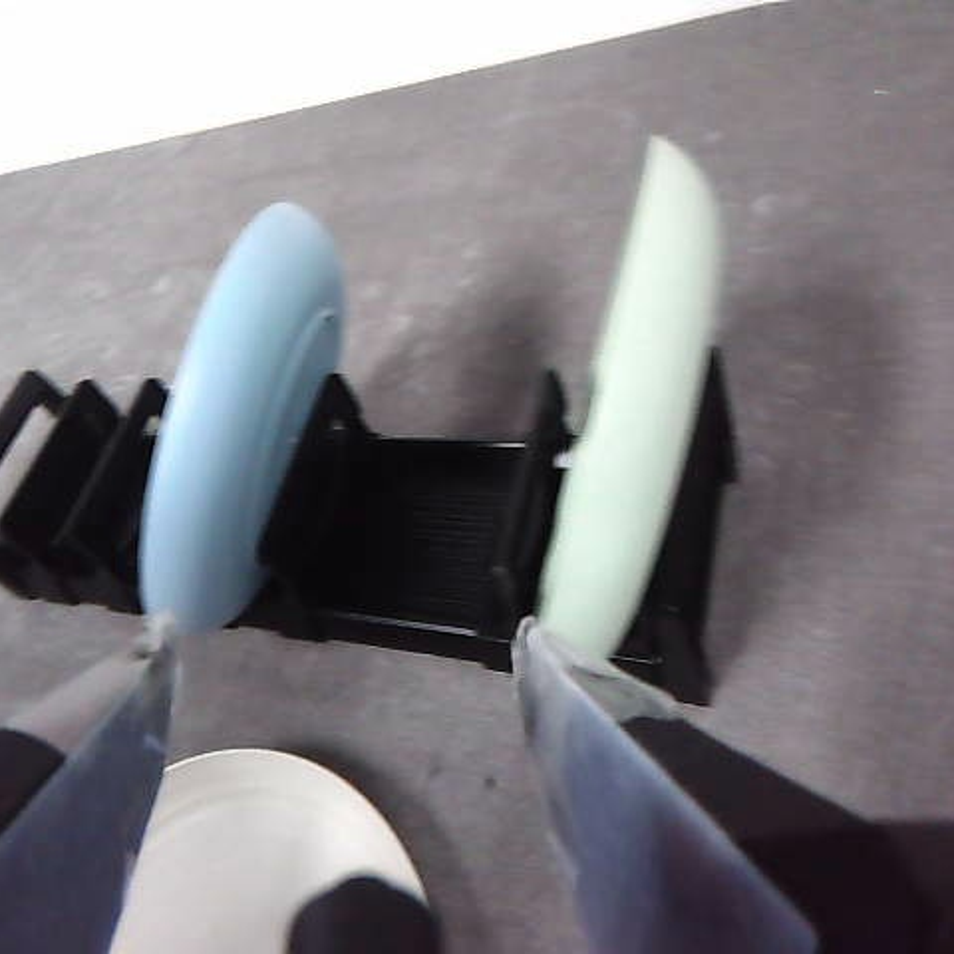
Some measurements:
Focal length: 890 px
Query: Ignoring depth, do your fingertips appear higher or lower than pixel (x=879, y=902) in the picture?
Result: higher
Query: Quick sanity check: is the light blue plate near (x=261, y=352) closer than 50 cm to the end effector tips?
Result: yes
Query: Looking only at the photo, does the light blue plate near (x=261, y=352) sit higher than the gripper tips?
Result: yes
